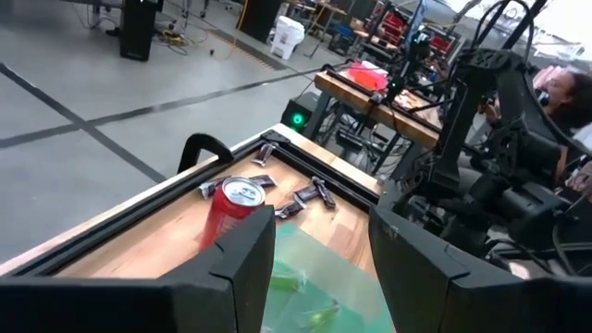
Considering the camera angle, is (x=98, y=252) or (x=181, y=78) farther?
(x=181, y=78)

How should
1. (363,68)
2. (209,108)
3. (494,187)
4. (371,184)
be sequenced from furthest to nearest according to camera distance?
(209,108)
(363,68)
(371,184)
(494,187)

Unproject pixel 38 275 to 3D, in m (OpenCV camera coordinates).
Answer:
(-0.268, 0.110, 0.306)

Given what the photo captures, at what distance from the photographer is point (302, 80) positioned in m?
4.782

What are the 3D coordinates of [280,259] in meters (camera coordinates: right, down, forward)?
(-0.026, 0.139, 0.459)

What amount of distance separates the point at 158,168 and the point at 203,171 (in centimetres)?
144.1

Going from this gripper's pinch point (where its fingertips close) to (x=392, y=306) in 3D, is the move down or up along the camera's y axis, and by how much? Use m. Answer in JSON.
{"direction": "down", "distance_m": 0.020}

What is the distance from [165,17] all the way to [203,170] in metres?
4.648

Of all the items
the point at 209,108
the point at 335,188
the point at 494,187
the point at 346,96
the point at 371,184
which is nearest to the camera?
the point at 494,187

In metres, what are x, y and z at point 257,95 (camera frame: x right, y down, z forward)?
(-0.471, -0.856, 3.502)

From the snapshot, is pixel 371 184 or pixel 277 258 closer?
pixel 277 258

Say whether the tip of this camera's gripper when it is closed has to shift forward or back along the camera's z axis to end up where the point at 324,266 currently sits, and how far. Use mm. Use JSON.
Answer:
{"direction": "forward", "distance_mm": 332}

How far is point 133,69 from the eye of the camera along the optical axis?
2759 millimetres

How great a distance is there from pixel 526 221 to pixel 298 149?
494 mm

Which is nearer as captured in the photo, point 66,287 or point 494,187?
point 66,287

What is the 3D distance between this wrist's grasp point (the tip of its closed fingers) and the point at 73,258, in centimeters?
36.1

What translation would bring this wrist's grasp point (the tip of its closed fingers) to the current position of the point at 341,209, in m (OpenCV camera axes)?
(0.085, 0.069, 0.541)

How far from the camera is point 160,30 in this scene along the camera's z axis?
3.754 m

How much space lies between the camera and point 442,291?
62 mm

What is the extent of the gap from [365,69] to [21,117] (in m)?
2.122

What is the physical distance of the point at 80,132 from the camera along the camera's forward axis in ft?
5.905

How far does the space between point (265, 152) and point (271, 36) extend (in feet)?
17.447

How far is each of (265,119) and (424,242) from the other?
119.21 inches

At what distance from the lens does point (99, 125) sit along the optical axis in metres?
1.923

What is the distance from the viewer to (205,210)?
491 mm

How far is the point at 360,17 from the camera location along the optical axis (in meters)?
5.169

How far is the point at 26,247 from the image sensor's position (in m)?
1.142
